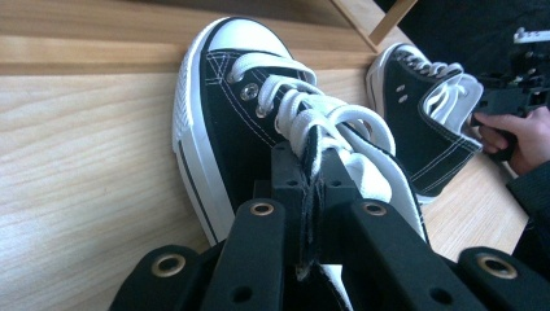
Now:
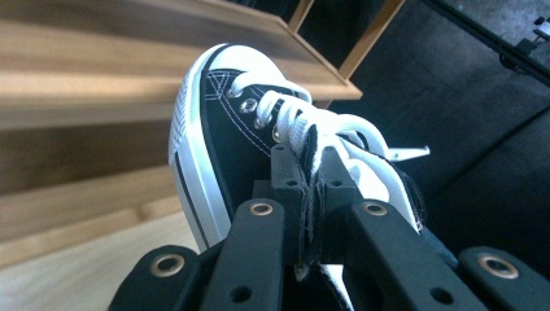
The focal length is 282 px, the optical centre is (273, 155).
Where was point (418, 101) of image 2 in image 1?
[510, 30]
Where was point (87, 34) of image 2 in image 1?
out of view
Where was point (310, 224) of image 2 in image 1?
moved
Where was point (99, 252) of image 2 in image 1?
[121, 90]
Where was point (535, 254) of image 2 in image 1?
out of view
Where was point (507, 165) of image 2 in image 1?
out of view
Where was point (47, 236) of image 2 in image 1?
[36, 43]
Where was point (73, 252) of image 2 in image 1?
[80, 80]
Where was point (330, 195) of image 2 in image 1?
on the gripper
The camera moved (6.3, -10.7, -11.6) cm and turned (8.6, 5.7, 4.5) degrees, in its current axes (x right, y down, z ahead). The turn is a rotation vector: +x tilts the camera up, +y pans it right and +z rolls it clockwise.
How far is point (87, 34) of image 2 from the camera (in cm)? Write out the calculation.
Match in image 1: out of view, so can't triangulate
Depth by eye ≈ 22.0 cm
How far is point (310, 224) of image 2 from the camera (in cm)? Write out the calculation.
Match in image 1: it moved, so can't triangulate
Depth by eye ≈ 8.5 cm
